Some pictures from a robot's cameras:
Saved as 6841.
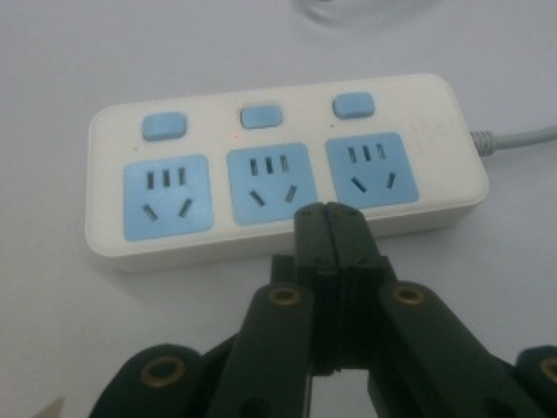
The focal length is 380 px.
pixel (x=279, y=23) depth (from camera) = 22.8 centimeters
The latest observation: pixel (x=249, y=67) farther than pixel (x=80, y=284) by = 4.8 centimeters
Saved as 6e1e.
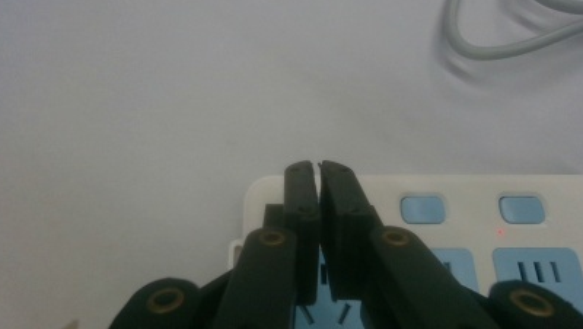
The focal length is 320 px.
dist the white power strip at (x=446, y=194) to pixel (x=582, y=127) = 11.5 centimeters
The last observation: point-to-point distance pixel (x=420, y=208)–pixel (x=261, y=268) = 9.3 centimeters
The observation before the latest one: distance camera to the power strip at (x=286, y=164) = 15.8 centimeters
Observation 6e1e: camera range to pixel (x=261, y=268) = 6.0 centimeters
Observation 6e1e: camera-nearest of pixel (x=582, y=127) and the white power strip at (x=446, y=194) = The white power strip at (x=446, y=194)
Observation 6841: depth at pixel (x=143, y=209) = 15.0 centimeters
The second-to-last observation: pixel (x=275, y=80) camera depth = 21.2 centimeters
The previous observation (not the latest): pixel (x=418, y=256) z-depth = 17.4 centimeters
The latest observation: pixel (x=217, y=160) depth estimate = 16.8 centimeters
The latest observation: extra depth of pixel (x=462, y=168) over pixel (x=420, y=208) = 3.9 centimeters
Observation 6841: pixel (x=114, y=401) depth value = 5.2 centimeters
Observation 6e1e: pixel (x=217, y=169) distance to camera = 16.6 centimeters
